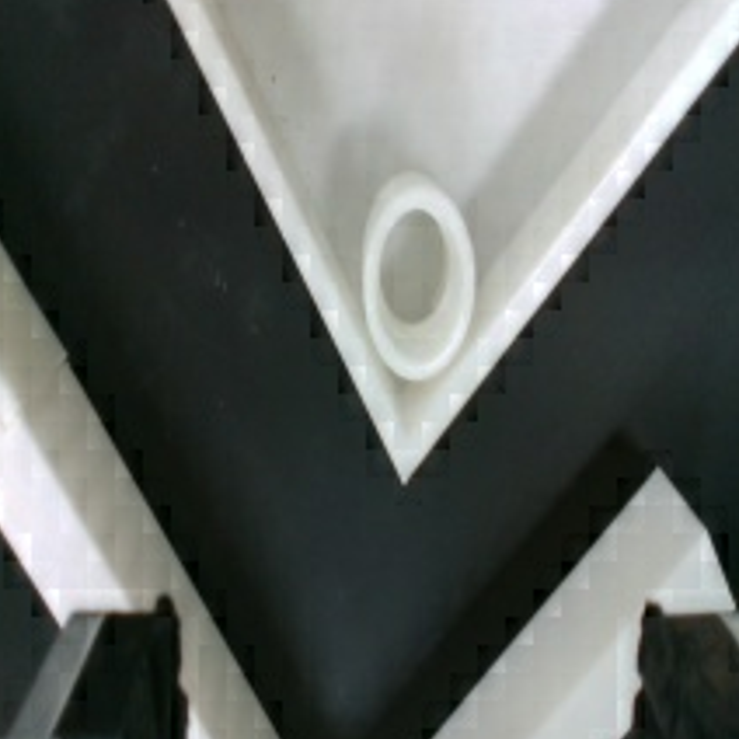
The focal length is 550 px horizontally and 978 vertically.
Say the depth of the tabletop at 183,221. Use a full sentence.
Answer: The tabletop at 183,221 has a depth from the camera of 18.0 cm.
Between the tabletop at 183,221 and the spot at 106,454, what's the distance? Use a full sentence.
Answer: The distance of the tabletop at 183,221 from the spot at 106,454 is about 5.1 cm.
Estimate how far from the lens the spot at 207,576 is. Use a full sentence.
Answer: Looking through the camera, the spot at 207,576 is about 20.2 cm away.
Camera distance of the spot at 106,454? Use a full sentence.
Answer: Looking through the camera, the spot at 106,454 is about 18.4 cm away.
